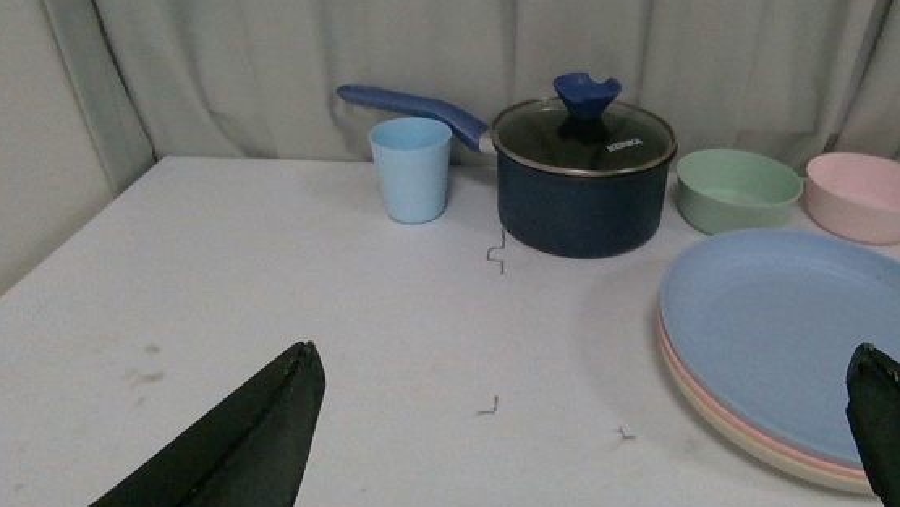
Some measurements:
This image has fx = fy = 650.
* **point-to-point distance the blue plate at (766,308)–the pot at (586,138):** 20.6cm
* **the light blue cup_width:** 6.4cm
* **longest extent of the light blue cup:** 10.6cm
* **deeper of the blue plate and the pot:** The pot
